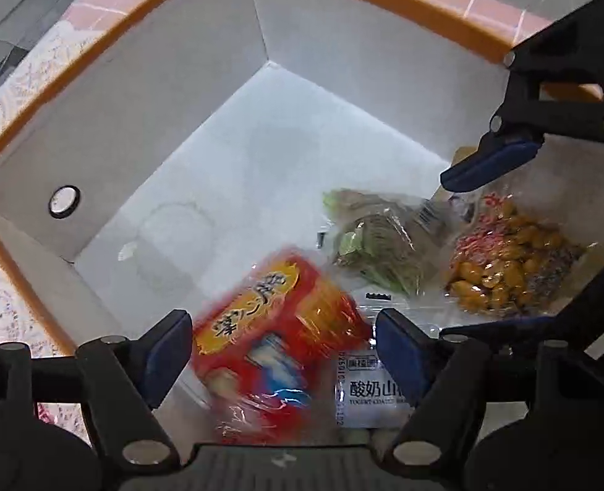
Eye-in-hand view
In camera coordinates, the orange box seen at (x=133, y=43) has a depth of 212 mm.
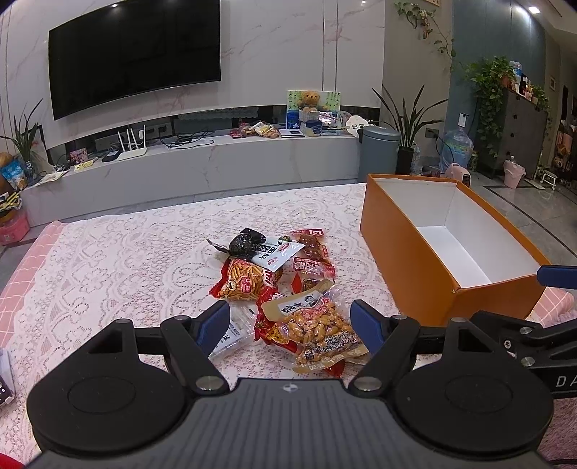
In camera coordinates, the peanut bag seen at (x=314, y=328) has a depth of 264 mm.
